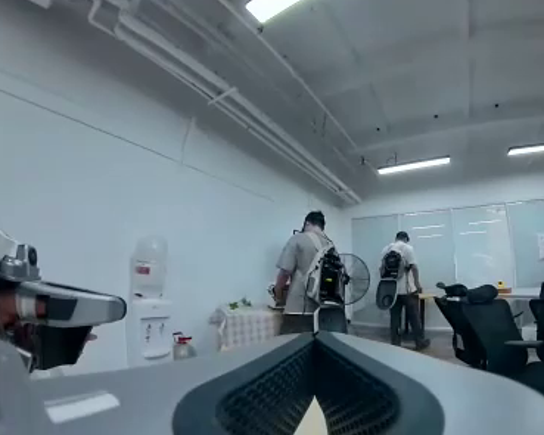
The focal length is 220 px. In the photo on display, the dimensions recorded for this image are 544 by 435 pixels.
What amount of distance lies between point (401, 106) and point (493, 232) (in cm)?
281.9

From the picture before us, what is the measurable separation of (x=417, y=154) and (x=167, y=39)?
4373mm

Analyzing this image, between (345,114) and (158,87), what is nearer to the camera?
(158,87)

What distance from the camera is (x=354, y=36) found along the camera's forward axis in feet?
6.655

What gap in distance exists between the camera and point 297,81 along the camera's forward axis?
2826 mm

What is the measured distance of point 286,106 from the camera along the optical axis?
3204 mm

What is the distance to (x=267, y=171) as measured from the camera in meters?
3.165

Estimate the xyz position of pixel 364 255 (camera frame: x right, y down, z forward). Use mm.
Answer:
(1934, 815, 4332)

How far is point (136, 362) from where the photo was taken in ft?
4.745

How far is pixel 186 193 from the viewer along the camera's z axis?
2.210 meters

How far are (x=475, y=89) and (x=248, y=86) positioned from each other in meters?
3.237

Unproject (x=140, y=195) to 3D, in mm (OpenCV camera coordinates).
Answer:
(-1151, -193, 1876)

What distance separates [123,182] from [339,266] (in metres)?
1.888

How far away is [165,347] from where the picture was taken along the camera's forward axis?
161.1 centimetres

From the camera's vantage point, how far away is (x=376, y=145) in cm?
357.3

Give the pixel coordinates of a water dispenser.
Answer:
(148, 295)

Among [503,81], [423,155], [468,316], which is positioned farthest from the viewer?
[423,155]

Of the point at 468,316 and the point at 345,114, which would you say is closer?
the point at 468,316
